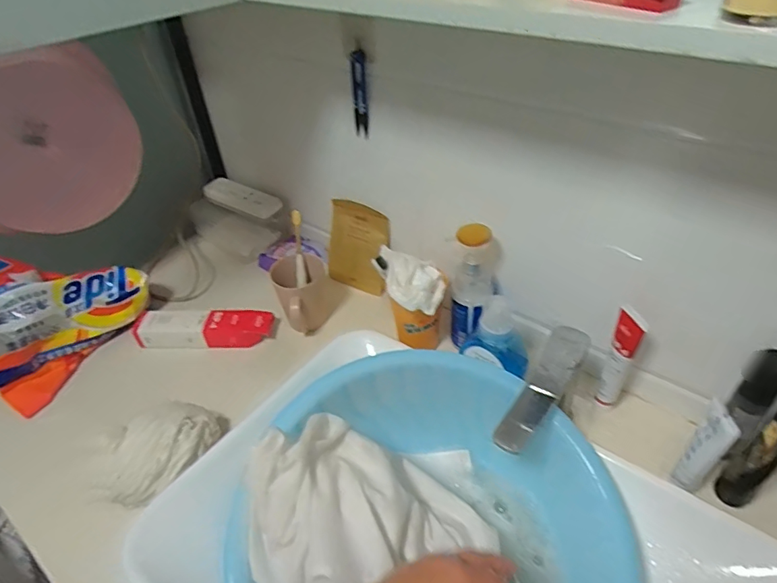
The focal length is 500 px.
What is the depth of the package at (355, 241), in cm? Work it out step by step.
Edges: (362, 203), (356, 289)
Actual size ≈ 14.6 cm
Size in pixels = √((362 − 356)² + (289 − 203)²) = 86 px
Distance from the camera = focal length × actual size ÷ size in pixels = 500 × 14.6 ÷ 86 = 84.9 cm
